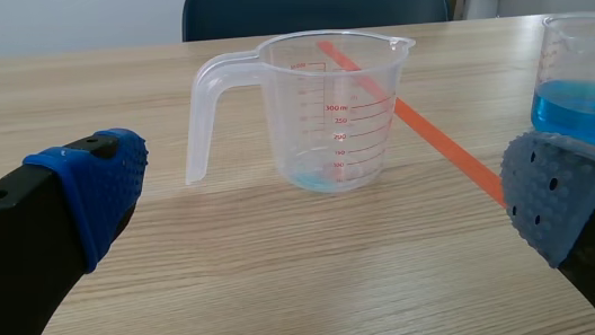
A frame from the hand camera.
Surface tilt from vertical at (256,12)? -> 30°
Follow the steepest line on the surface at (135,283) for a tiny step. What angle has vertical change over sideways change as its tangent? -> 0°
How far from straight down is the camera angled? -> 59°
